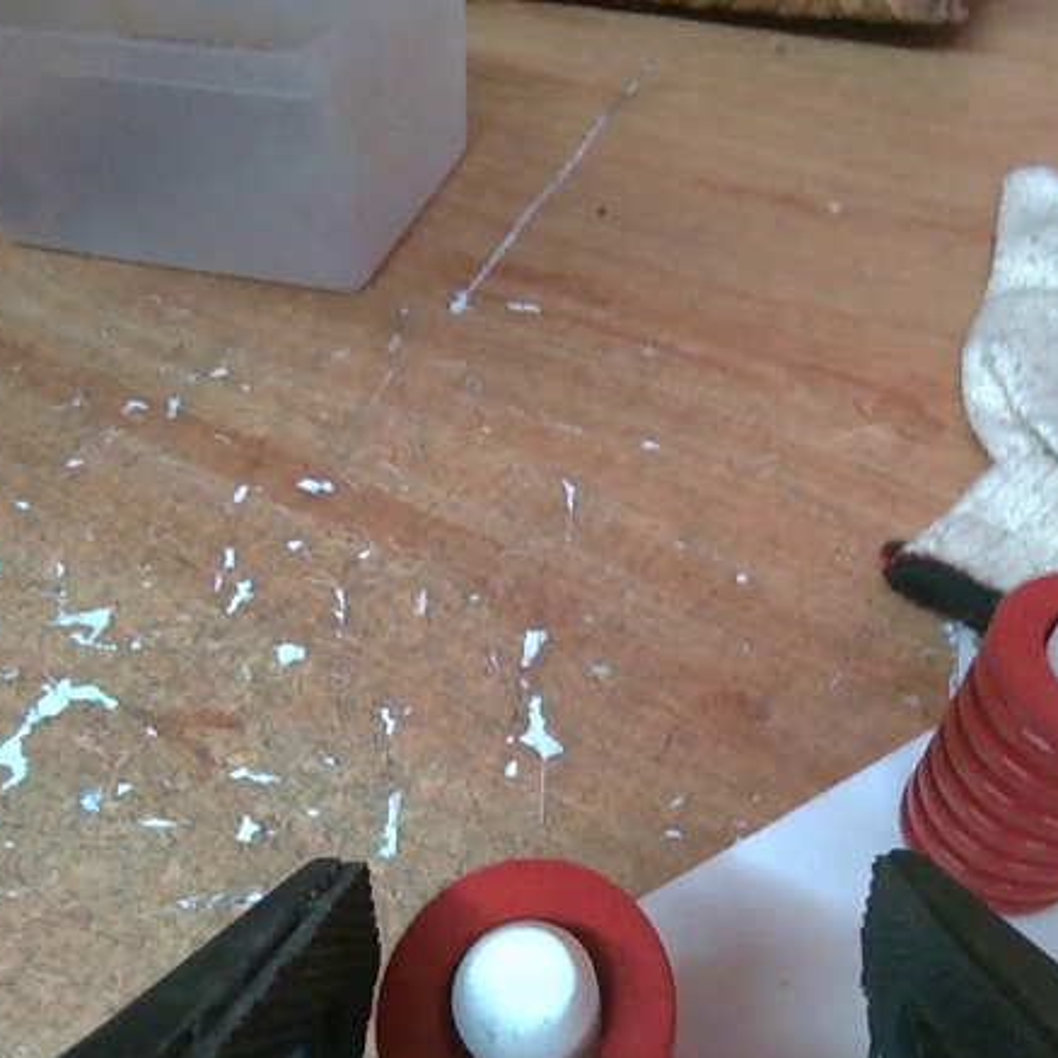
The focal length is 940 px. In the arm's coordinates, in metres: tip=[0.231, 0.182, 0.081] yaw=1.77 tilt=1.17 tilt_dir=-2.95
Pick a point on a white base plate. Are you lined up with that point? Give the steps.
White base plate: pixel (798, 936)
Spot straight below the gripper: (621, 898)
Error right in the picture ≈ 0.027 m
Error up in the picture ≈ 0.015 m, after correcting for the viewing angle (in raw pixels, the point is below the landing spot)
Picture right, in the arm's axes = (cos(yaw), sin(yaw)) = (cos(1.77), sin(1.77)) = (-0.198, 0.980)
Picture up, in the arm's axes = (-sin(yaw), cos(yaw)) = (-0.980, -0.198)
Move = error right × picture right + error up × picture up = 0.027 × (-0.198, 0.980) + 0.015 × (-0.980, -0.198) = (-0.020, 0.023) m
Target = tip + move = (0.231, 0.182) + (-0.020, 0.023) = (0.211, 0.205) m
Distance to move = √((-0.020)² + 0.023²) = 0.030 m
Lined up (within 0.02 m)? 0.030 ≥ 0.02, so no
